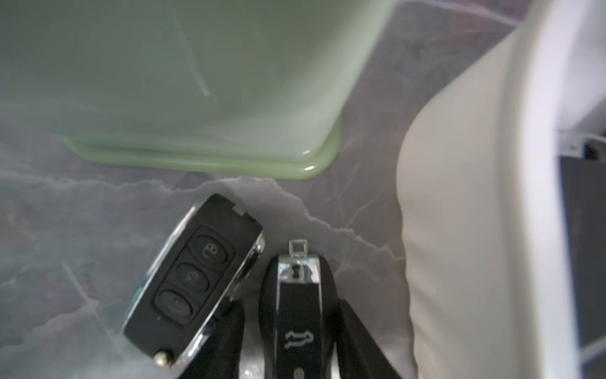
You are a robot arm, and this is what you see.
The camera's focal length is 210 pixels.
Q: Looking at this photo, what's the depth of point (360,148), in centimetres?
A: Point (360,148) sits about 9.7 cm away.
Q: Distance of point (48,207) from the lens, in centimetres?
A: Roughly 9.3 cm from the viewpoint.
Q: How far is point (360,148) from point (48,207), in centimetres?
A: Close to 14.1 cm.
